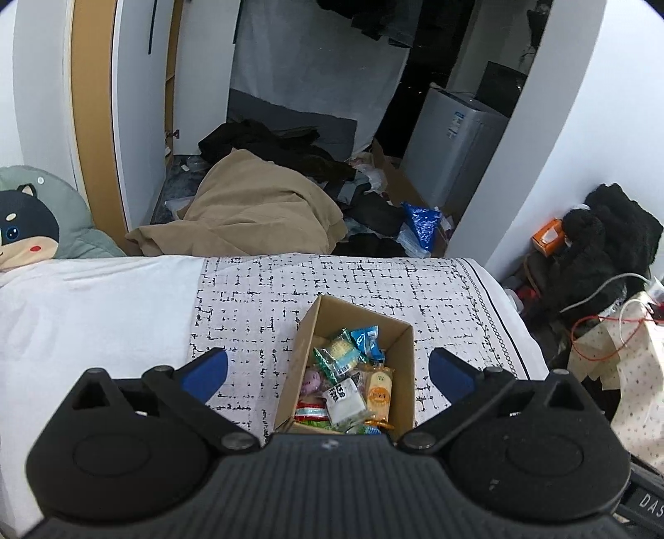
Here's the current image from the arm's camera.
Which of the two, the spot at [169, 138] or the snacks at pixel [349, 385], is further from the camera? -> It would be the spot at [169, 138].
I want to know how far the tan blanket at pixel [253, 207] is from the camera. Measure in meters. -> It's roughly 0.796 m from the lens.
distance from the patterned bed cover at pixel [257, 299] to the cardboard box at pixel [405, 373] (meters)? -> ~0.279 m
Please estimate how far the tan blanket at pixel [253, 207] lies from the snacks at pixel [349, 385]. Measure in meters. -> ~0.571 m
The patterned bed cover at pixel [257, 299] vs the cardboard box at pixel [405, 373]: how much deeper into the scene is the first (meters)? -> Around 0.123 m deeper.
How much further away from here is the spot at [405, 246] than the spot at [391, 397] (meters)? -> The gap is 0.984 m.
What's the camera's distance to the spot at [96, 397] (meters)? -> It's about 0.068 m away.
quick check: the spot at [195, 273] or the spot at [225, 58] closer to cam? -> The nearer one is the spot at [195, 273].
